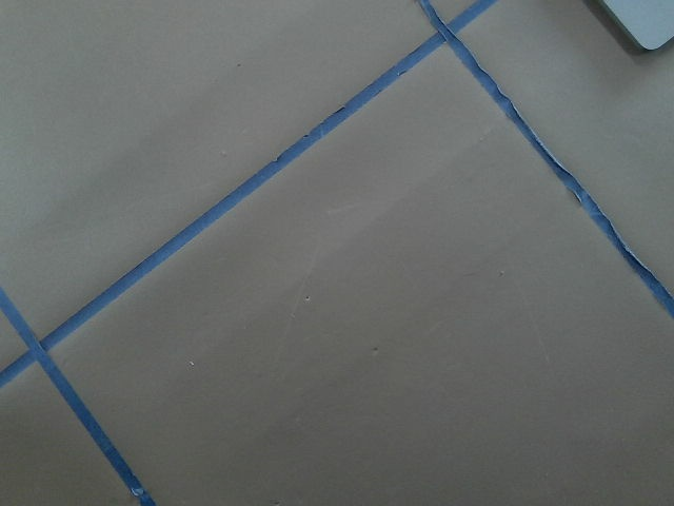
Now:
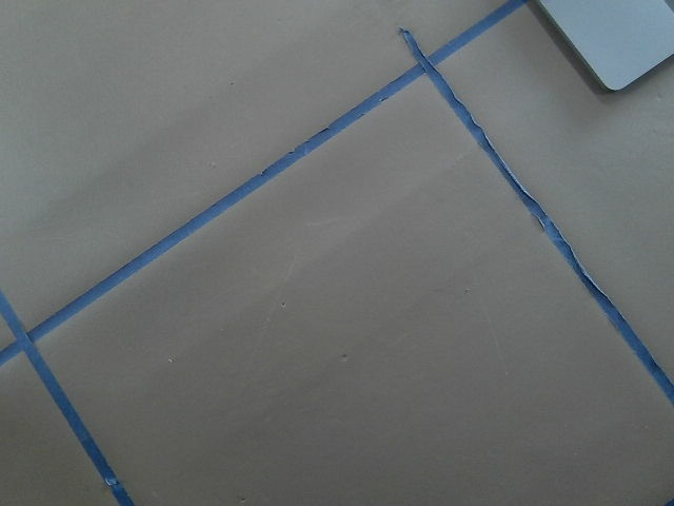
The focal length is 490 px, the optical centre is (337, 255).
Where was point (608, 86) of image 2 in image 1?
[643, 46]
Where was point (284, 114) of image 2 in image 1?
[297, 94]
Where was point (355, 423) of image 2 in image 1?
[390, 418]
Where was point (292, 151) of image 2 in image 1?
[307, 134]
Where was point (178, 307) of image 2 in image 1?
[196, 306]
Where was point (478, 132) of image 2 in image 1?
[506, 103]
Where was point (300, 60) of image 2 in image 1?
[310, 35]
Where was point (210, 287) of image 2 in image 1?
[228, 283]
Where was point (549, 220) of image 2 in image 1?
[586, 194]
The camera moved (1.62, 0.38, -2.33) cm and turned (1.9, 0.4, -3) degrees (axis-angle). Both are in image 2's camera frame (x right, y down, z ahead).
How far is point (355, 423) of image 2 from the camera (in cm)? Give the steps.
Match in image 1: (390, 418)
Lens distortion: small
Corrected for the turn = (390, 418) rotated by (-1.9, -0.4, 3) degrees = (378, 439)
Parallax in x = 378 − 355 = 23 px
Pixels from centre = 378 − 337 = 41 px
Depth = (focal length × move right − pixels from centre × move ahead) / parallax = (490 × 1.62 − 41 × (-2.33)) / 23 = (793.8 − (-95.53)) / 23 = 889.33 / 23 = 38.7 cm
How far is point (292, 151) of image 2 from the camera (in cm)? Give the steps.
Match in image 1: (307, 134)
Lens distortion: small
Corrected for the turn = (307, 134) rotated by (-1.9, -0.4, 3) degrees = (310, 150)
Parallax in x = 310 − 292 = 18 px
Pixels from centre = 310 − 337 = -27 px
Depth = (focal length × move right − pixels from centre × move ahead) / parallax = (490 × 1.62 − (-27) × (-2.33)) / 18 = (793.8 − 62.91) / 18 = 730.89 / 18 = 40.6 cm
